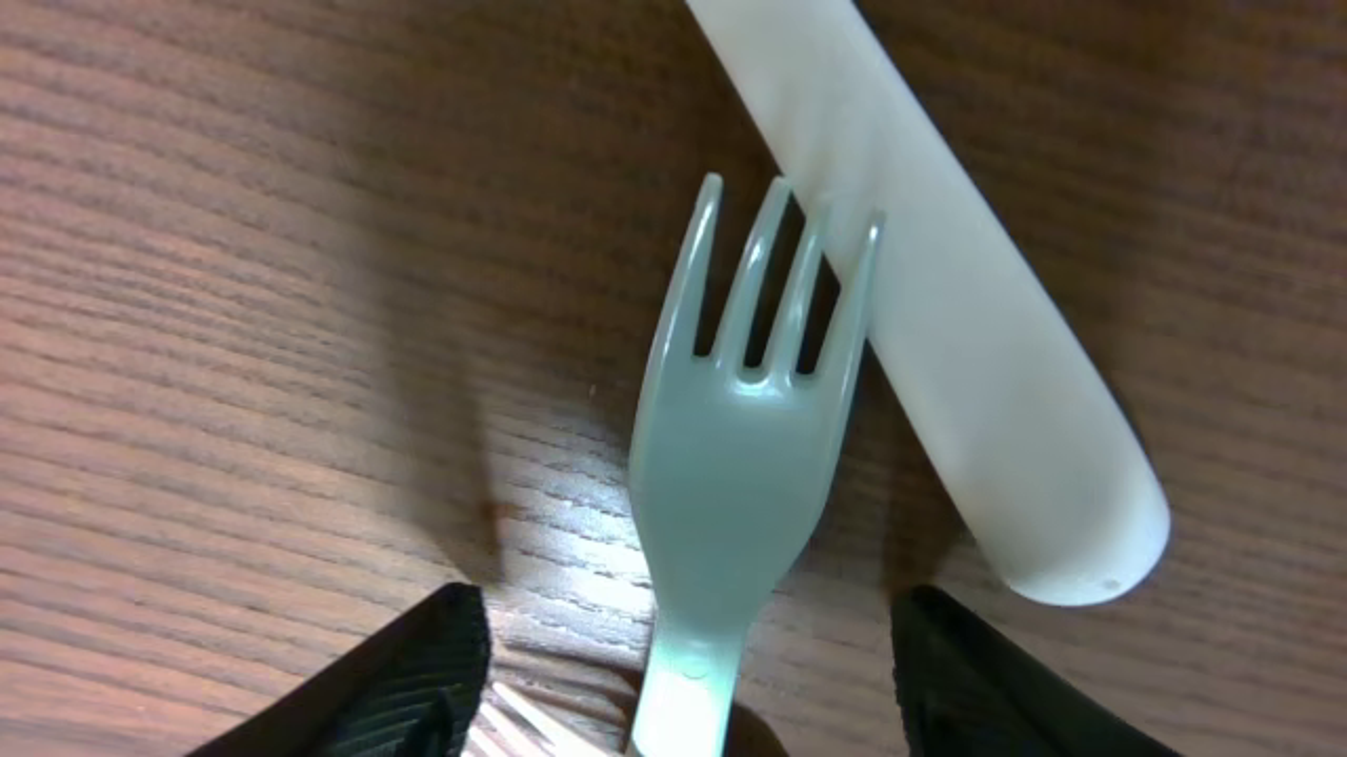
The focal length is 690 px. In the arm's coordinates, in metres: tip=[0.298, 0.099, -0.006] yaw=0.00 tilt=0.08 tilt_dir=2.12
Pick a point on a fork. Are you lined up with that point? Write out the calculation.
Fork: at (741, 427)
Spot straight below the gripper: (671, 614)
Offset right in the picture ~ 0.008 m
Offset up in the picture ~ 0.030 m
Picture right, in the arm's axes = (cos(yaw), sin(yaw)) = (cos(0.00), sin(0.00)) = (1.000, 0.000)
Picture up, in the arm's axes = (-sin(yaw), cos(yaw)) = (0.000, 1.000)
Move = offset right * picture right + offset up * picture up = 0.008 * (1.000, 0.000) + 0.030 * (0.000, 1.000) = (0.008, 0.030) m
Target = tip + move = (0.298, 0.099) + (0.008, 0.030) = (0.306, 0.129) m
Distance to move = sqrt(0.008**2 + 0.030**2) = 0.031 m
Lined up (within 0.02 m)? 0.031 >= 0.02, so no
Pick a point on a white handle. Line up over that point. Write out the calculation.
White handle: at (1021, 427)
Spot straight below the gripper: (671, 614)
Offset right in the picture ~ 0.042 m
Offset up in the picture ~ 0.031 m
Picture right, in the arm's axes = (cos(yaw), sin(yaw)) = (cos(0.00), sin(0.00)) = (1.000, 0.000)
Picture up, in the arm's axes = (-sin(yaw), cos(yaw)) = (0.000, 1.000)
Move = offset right * picture right + offset up * picture up = 0.042 * (1.000, 0.000) + 0.031 * (0.000, 1.000) = (0.042, 0.031) m
Target = tip + move = (0.298, 0.099) + (0.042, 0.031) = (0.340, 0.130) m
Distance to move = sqrt(0.042**2 + 0.031**2) = 0.052 m
Lined up before the move (within 0.02 m)? 0.052 >= 0.02, so no
